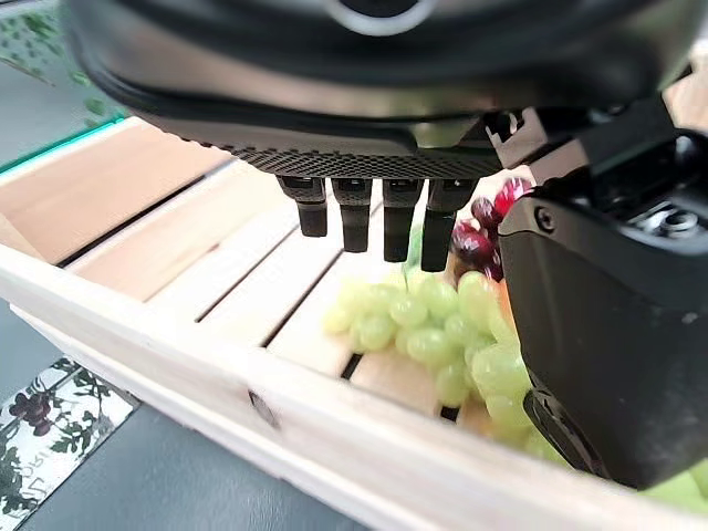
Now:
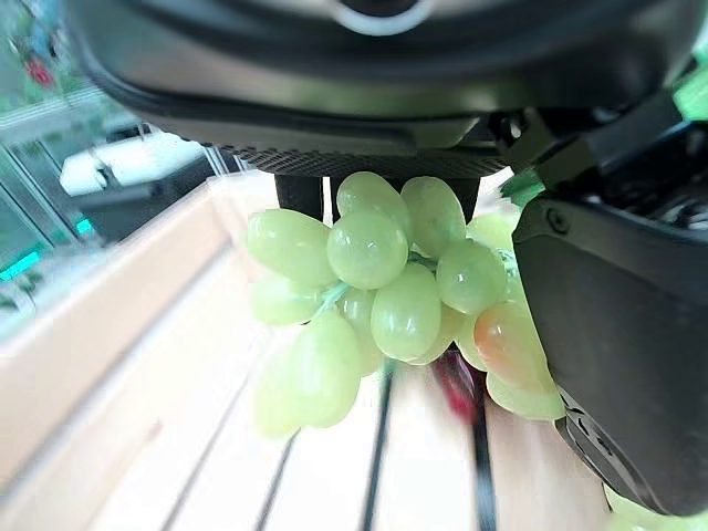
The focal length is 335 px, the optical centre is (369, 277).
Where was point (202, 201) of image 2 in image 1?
hidden
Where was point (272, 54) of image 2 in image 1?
on the gripper
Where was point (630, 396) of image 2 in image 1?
on the gripper
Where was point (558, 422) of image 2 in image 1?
on the gripper
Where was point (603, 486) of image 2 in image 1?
hidden
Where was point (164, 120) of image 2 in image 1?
on the gripper
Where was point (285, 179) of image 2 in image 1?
on the gripper
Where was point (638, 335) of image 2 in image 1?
on the gripper
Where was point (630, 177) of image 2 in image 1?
on the gripper
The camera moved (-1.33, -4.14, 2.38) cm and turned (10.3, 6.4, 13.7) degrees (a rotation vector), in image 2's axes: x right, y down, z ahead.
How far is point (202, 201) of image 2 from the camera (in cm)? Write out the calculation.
In image 1: hidden, so can't triangulate
Estimated depth: about 38.9 cm
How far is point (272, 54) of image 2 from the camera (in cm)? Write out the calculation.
In image 1: it moves with the camera, so can't triangulate
Estimated depth: about 4.6 cm
